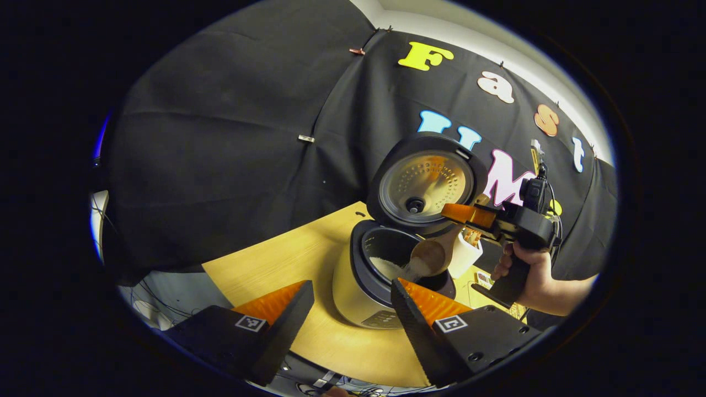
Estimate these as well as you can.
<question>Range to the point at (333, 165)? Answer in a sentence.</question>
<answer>The camera is separated from the point at (333, 165) by 93.3 cm.</answer>
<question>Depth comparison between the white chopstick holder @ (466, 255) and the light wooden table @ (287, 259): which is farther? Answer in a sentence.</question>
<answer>Measured from the camera, the farther of the white chopstick holder @ (466, 255) and the light wooden table @ (287, 259) is the white chopstick holder.</answer>
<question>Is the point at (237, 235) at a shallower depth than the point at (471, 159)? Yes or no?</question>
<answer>no</answer>
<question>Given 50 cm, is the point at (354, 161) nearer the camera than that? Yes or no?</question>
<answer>no</answer>
